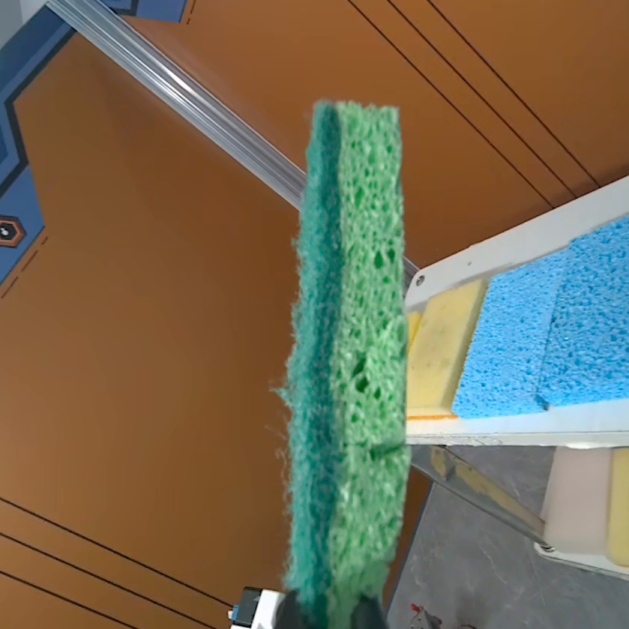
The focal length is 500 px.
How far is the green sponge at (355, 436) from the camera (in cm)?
8.7
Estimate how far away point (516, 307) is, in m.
0.383
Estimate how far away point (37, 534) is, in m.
0.682
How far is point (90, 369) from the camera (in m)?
0.739
